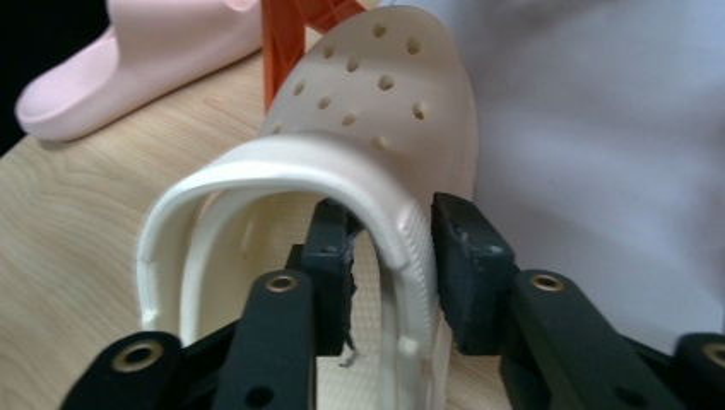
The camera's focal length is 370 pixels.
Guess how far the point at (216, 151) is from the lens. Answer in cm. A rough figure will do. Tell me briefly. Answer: 27cm.
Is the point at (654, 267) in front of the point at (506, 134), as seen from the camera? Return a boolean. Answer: True
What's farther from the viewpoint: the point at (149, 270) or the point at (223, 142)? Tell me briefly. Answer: The point at (223, 142) is deeper.
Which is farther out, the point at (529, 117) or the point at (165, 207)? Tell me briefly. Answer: It would be the point at (529, 117).
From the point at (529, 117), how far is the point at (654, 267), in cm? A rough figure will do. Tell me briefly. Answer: Estimated: 10cm.
